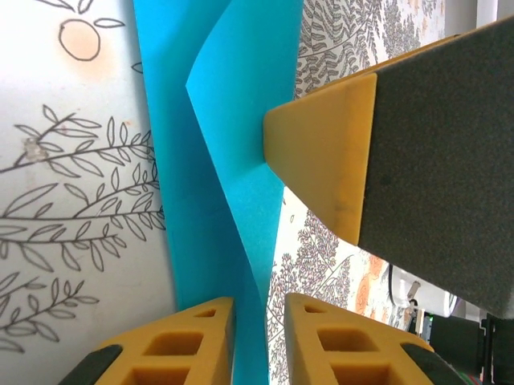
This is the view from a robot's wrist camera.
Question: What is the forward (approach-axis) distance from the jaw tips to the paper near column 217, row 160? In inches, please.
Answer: 0.5 inches

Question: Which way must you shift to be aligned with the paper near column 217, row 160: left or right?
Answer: Left

